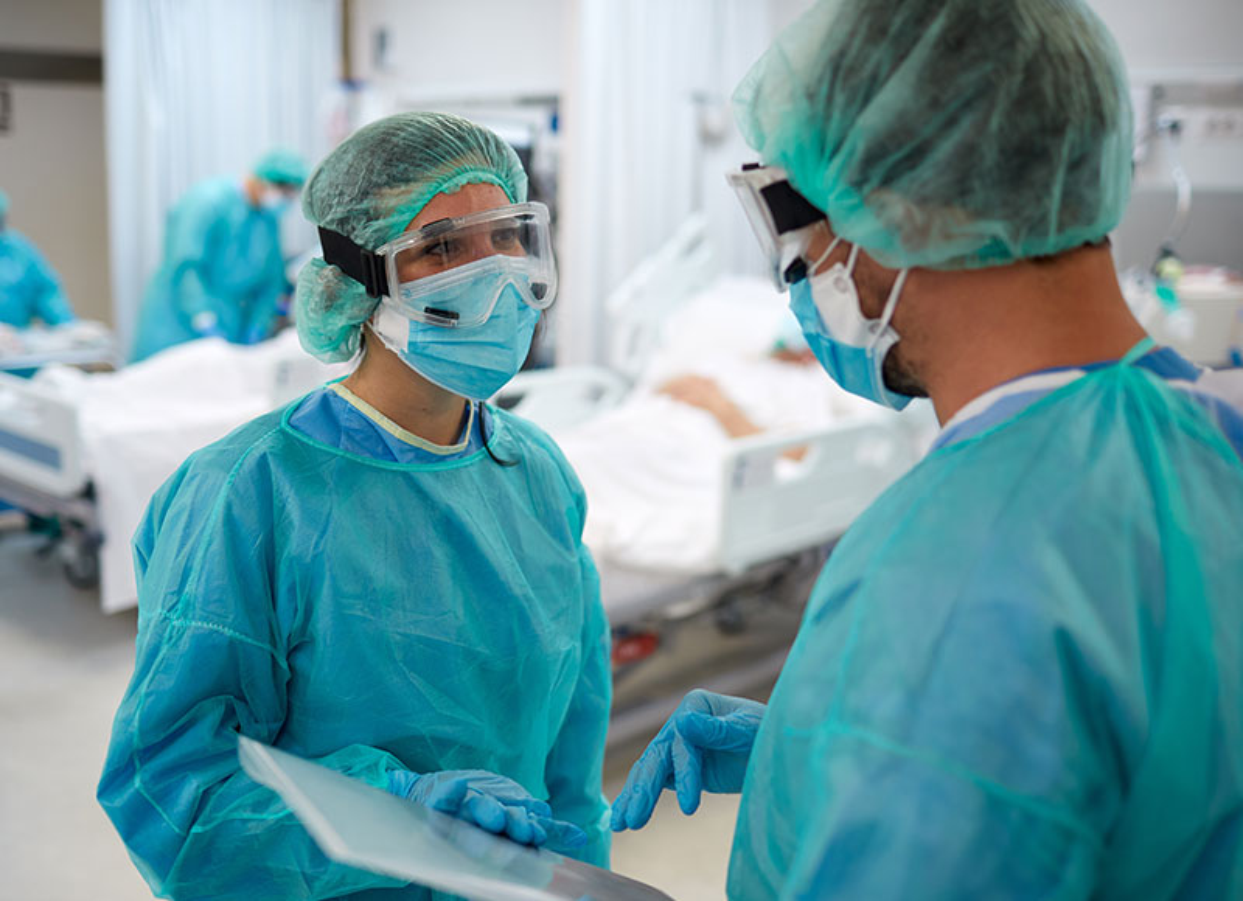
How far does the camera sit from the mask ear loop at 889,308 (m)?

Looks like 1.191m.

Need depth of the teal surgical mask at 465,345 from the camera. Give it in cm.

Roughly 154.1cm.

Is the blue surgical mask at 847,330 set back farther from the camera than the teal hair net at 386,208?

No.

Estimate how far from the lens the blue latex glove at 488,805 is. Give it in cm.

It's roughly 131.0cm from the lens.

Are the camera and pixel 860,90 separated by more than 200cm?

No.

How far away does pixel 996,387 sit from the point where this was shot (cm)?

Estimated at 114.2cm.

